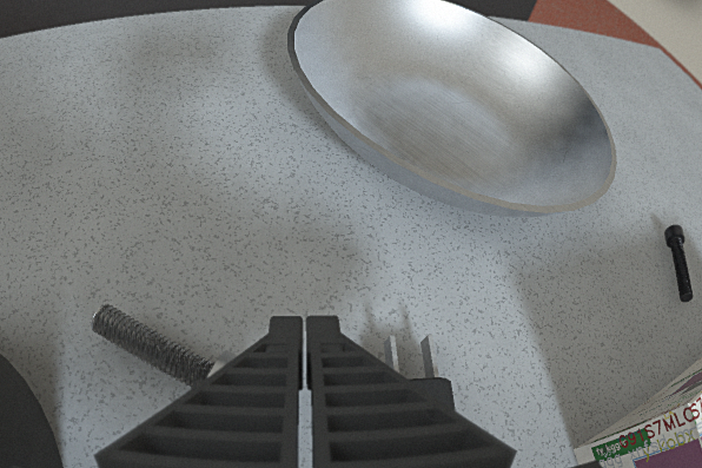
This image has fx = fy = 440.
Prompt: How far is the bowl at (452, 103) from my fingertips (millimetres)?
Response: 161 millimetres

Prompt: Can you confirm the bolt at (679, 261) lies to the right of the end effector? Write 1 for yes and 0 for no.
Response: 1

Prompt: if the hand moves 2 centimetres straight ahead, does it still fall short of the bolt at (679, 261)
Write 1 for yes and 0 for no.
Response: 1

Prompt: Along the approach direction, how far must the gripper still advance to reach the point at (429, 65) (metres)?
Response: 0.143 metres

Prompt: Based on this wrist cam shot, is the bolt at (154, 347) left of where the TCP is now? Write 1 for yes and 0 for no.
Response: 1

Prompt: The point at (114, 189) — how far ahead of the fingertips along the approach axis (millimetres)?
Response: 49 millimetres

